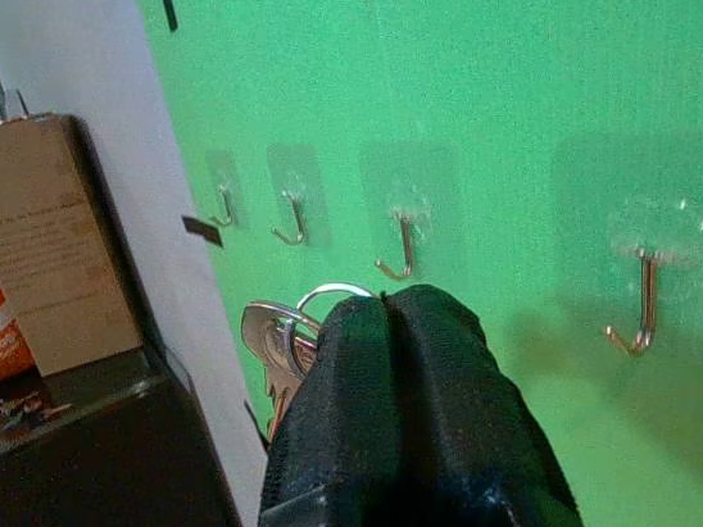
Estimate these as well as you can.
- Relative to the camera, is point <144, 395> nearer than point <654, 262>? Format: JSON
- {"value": false}
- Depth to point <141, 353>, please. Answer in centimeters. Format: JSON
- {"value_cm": 82.7}
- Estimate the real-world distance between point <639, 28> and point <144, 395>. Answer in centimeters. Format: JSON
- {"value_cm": 77.4}
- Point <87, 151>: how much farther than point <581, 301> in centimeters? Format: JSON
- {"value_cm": 66.6}
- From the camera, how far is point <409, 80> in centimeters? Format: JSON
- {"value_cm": 16.1}
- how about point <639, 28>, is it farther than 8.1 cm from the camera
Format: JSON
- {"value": true}
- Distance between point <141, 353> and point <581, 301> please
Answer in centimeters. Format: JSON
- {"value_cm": 80.9}
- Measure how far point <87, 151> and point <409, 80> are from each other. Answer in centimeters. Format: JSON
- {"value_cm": 77.9}
